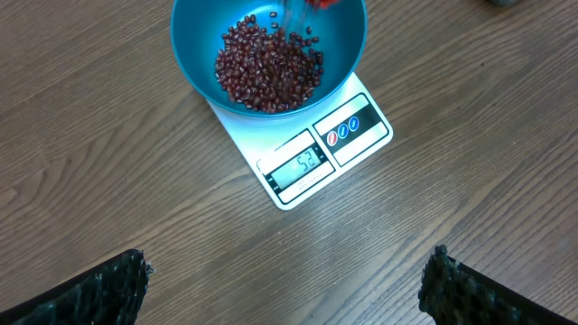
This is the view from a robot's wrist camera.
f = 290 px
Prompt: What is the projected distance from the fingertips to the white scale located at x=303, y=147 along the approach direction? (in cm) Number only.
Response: 22.0

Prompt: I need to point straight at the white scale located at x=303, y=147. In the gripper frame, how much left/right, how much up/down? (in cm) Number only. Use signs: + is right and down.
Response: (1.5, 5.1)

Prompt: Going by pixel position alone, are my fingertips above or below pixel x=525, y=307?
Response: above

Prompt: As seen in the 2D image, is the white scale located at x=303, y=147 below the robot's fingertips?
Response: no

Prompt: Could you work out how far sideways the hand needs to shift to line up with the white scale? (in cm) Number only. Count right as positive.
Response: 1.5

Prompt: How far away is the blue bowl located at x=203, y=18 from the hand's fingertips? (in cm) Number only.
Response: 27.2

